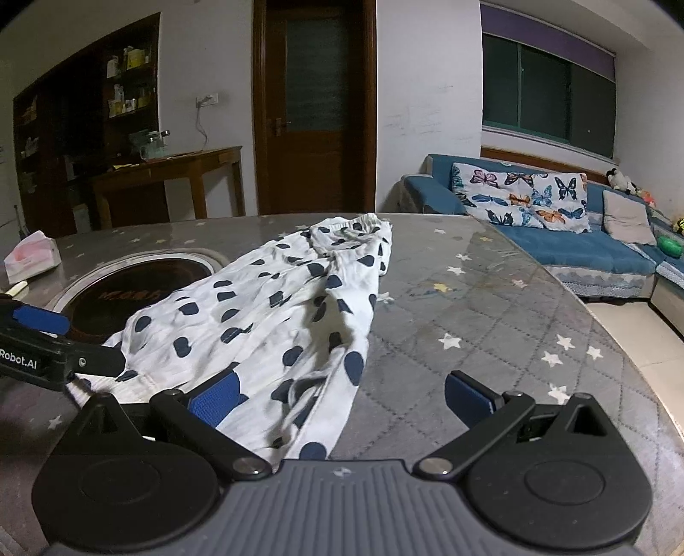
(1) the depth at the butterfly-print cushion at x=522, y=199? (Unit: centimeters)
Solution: The camera sees the butterfly-print cushion at x=522, y=199 at a depth of 182.2 cm.
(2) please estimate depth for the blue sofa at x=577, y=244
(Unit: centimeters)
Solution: Along the camera's viewing axis, the blue sofa at x=577, y=244 is 154.1 cm out.
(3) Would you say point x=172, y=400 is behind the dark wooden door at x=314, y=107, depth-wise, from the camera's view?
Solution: No
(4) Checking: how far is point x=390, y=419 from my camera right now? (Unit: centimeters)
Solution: The distance from the camera to point x=390, y=419 is 19.0 cm.
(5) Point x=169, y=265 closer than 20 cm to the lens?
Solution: No
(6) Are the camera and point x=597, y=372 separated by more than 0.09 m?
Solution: Yes
